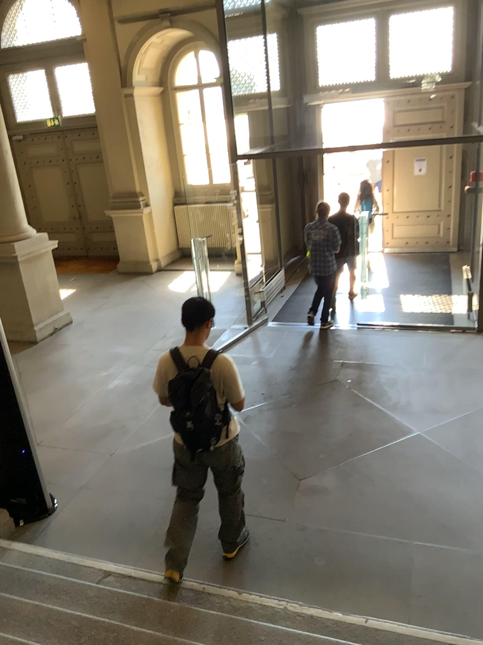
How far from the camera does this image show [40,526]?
13.1 ft

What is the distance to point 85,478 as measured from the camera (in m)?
4.55

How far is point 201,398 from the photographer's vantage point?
297 centimetres

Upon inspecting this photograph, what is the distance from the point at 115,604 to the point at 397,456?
2.54 metres

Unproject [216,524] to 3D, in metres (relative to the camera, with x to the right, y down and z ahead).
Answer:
(-0.18, 1.54, 3.95)

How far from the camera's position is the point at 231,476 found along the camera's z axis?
11.4ft

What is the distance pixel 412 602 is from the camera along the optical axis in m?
3.14

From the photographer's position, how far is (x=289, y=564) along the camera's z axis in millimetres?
3512

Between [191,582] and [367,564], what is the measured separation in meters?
1.14

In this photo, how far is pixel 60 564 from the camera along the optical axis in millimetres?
3410

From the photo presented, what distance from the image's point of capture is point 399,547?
141 inches

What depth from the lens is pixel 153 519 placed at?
161 inches

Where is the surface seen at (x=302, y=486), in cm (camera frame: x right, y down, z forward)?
(49, 135, 423)

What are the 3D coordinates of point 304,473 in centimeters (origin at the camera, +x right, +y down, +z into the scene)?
(52, 129, 438)
